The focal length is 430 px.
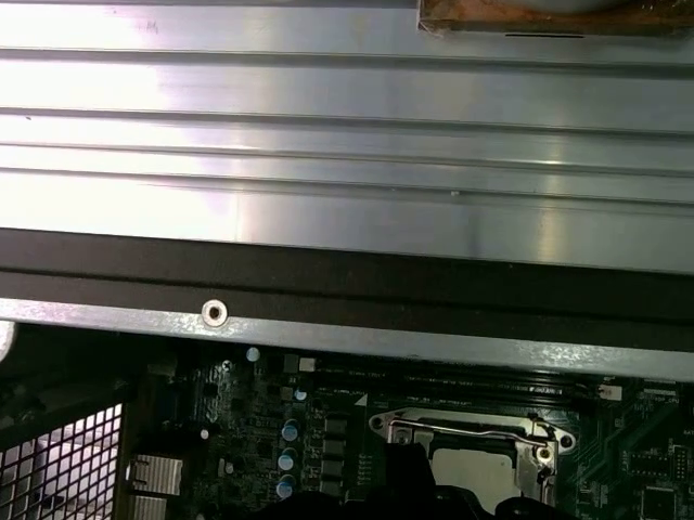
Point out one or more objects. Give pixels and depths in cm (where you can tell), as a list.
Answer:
- silvery cpu cover [393,434]: 21.5 cm
- thin wire locking lever [492,432]

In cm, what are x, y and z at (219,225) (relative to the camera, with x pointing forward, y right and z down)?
(24.6, -7.3, -2.3)

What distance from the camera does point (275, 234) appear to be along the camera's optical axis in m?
0.24

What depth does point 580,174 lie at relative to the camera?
0.23 metres

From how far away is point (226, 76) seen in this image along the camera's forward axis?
0.25 m

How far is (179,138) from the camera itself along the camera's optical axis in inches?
9.76

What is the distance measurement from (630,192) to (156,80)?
274 millimetres

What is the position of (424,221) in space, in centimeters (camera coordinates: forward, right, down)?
(23.7, 4.2, -2.5)

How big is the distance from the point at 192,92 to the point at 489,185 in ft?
0.58

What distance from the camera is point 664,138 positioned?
23.0cm

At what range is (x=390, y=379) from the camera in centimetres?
21.7

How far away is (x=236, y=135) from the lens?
24.6 cm

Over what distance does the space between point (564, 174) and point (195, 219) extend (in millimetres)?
207

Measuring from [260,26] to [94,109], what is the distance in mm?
110

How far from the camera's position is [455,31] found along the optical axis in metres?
0.24
